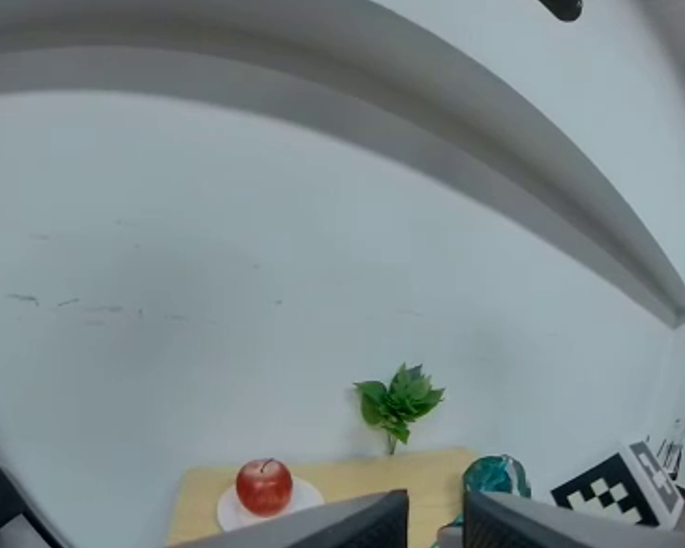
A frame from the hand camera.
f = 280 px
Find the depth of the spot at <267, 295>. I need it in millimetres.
499 mm.
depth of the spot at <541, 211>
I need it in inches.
25.8 in.
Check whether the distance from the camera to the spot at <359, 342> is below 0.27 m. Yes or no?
No.
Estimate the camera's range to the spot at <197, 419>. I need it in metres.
0.457 m.
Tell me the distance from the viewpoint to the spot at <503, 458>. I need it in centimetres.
36.2 cm.
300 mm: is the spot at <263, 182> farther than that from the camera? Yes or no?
Yes.
